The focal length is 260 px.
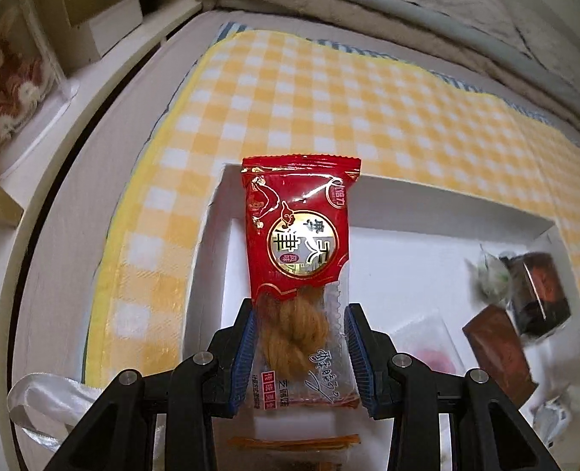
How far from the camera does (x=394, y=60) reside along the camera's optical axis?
312mm

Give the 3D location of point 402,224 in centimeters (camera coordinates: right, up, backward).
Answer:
(7.4, 0.7, -16.3)

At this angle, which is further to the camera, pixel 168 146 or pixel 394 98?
pixel 394 98

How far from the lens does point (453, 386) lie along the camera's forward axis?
2.45 inches

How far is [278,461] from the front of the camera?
0.10 m

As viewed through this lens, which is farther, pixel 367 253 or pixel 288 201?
pixel 367 253

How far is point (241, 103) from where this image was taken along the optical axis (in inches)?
7.97

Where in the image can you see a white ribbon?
[48, 395]

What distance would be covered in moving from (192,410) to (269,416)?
0.244 ft

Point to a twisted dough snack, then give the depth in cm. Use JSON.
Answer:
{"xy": [299, 250], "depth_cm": 10.6}

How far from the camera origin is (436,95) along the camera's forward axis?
282 millimetres

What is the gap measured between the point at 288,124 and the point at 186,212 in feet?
0.37

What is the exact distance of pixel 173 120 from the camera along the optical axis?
18.0 cm

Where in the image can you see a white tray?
(215, 216)

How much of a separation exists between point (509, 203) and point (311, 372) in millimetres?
274

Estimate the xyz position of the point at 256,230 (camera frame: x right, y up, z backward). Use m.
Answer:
(-0.014, 0.002, -0.107)

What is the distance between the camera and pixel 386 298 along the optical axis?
0.15 metres

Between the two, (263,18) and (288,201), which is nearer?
(288,201)

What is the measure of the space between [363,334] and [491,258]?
152mm

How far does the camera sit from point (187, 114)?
7.30 inches
